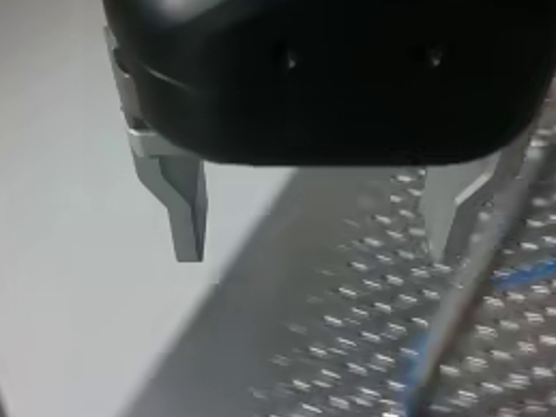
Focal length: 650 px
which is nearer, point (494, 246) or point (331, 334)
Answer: point (494, 246)
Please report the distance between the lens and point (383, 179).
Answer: 0.401 m
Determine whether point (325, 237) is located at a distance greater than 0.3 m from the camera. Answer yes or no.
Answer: yes
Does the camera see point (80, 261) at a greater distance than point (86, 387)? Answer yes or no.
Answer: yes
